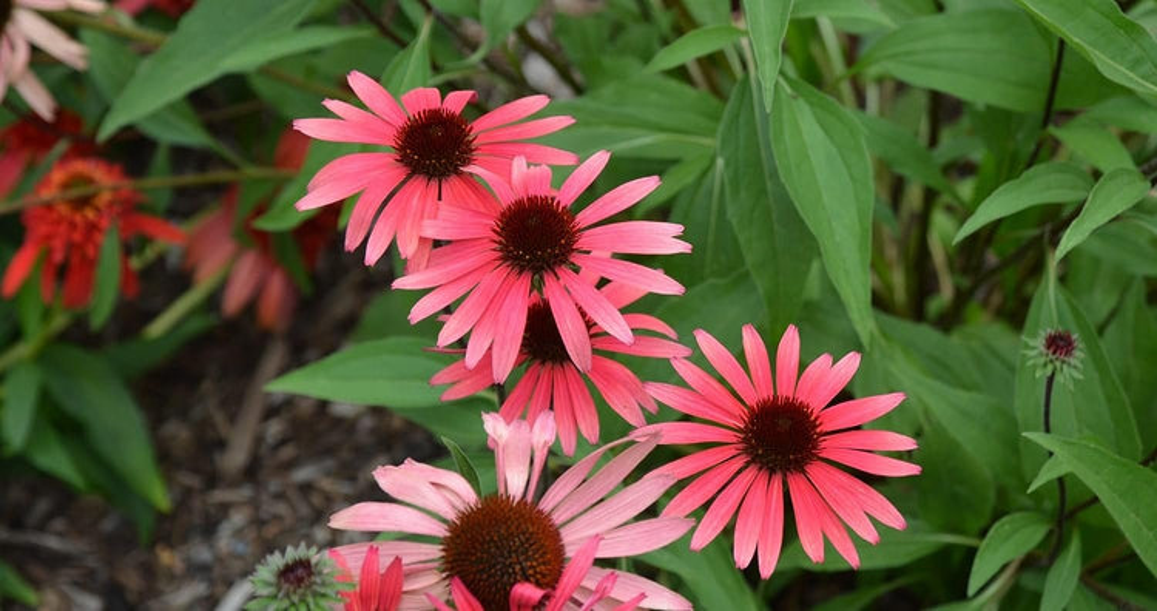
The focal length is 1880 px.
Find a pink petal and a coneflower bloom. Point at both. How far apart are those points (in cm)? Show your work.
Pink petal: pixel (870, 462), depth ≈ 56.2 cm
Coneflower bloom: pixel (539, 259), depth ≈ 57.3 cm
Offset across the image ≈ 11.6 cm
Depth offset = 57.3 - 56.2 = 1.1 cm
Distance = √(offset across the image² + depth offset²) = √(11.6² + 1.1²) = 11.7 cm
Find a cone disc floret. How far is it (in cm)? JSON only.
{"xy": [435, 144], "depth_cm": 59.1}
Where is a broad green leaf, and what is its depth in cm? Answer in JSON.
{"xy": [830, 190], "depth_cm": 65.4}
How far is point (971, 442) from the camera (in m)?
0.689
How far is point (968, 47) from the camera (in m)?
0.720
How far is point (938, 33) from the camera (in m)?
0.725
